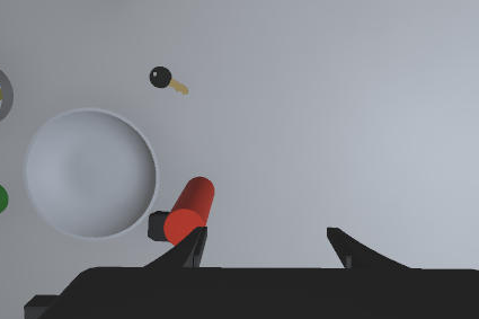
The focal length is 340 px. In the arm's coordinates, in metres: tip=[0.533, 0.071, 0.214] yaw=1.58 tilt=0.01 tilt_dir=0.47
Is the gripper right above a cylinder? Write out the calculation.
Cylinder: pixel (189, 210)
Spot straight below the gripper: (254, 157)
Gap right in the picture ~ -0.046 m
Gap up in the picture ~ -0.020 m
Picture right, in the arm's axes = (cos(yaw), sin(yaw)) = (cos(1.58), sin(1.58)) = (-0.009, 1.000)
Picture up, in the arm's axes = (-sin(yaw), cos(yaw)) = (-1.000, -0.009)
Move = gap right * picture right + gap up * picture up = -0.046 * (-0.009, 1.000) + (-0.020) * (-1.000, -0.009) = (0.020, -0.046) m
Goal = tip + move = (0.533, 0.071) + (0.020, -0.046) = (0.553, 0.025) m
Distance to move = sqrt(0.020**2 + (-0.046)**2) = 0.050 m
Lined up (within 0.02 m)? 0.050 >= 0.02, so no
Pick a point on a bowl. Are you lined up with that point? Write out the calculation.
Bowl: pixel (91, 174)
Spot straight below the gripper: (254, 157)
Gap right in the picture ~ -0.150 m
Gap up in the picture ~ -0.016 m
Picture right, in the arm's axes = (cos(yaw), sin(yaw)) = (cos(1.58), sin(1.58)) = (-0.009, 1.000)
Picture up, in the arm's axes = (-sin(yaw), cos(yaw)) = (-1.000, -0.009)
Move = gap right * picture right + gap up * picture up = -0.150 * (-0.009, 1.000) + (-0.016) * (-1.000, -0.009) = (0.017, -0.150) m
Goal = tip + move = (0.533, 0.071) + (0.017, -0.150) = (0.550, -0.079) m
Distance to move = sqrt(0.017**2 + (-0.150)**2) = 0.151 m
Lined up (within 0.02 m)? 0.151 >= 0.02, so no
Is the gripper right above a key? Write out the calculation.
Key: pixel (166, 80)
Spot straight below the gripper: (254, 157)
Gap right in the picture ~ -0.080 m
Gap up in the picture ~ 0.070 m
Picture right, in the arm's axes = (cos(yaw), sin(yaw)) = (cos(1.58), sin(1.58)) = (-0.009, 1.000)
Picture up, in the arm's axes = (-sin(yaw), cos(yaw)) = (-1.000, -0.009)
Move = gap right * picture right + gap up * picture up = -0.080 * (-0.009, 1.000) + 0.070 * (-1.000, -0.009) = (-0.069, -0.081) m
Goal = tip + move = (0.533, 0.071) + (-0.069, -0.081) = (0.464, -0.010) m
Distance to move = sqrt((-0.069)**2 + (-0.081)**2) = 0.106 m
Lined up (within 0.02 m)? 0.106 >= 0.02, so no
